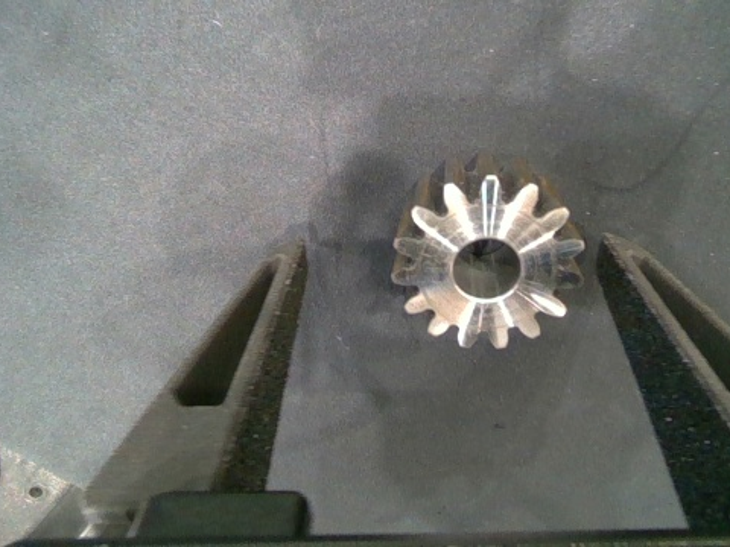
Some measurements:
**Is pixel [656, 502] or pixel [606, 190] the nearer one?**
pixel [606, 190]

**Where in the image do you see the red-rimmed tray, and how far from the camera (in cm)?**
There isn't a red-rimmed tray in this view.

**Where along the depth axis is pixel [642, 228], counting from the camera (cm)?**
11.8 centimetres

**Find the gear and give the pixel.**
[488, 263]

